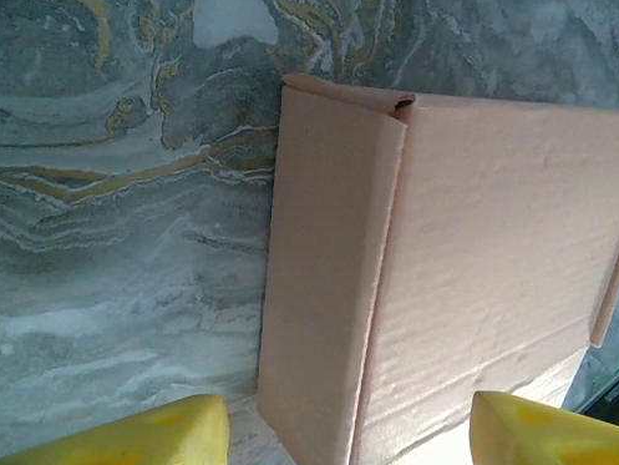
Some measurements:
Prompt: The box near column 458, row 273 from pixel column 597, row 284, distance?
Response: Approximately 10.1 centimetres

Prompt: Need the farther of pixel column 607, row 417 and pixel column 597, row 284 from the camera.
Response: Pixel column 607, row 417

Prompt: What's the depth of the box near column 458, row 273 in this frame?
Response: Approximately 12.5 centimetres

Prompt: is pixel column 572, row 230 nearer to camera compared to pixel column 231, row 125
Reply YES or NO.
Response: NO

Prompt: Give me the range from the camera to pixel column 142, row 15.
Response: Approximately 10.2 centimetres

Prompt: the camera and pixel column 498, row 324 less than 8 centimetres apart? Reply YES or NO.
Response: NO

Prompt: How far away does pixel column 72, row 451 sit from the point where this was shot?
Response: Approximately 7.1 centimetres

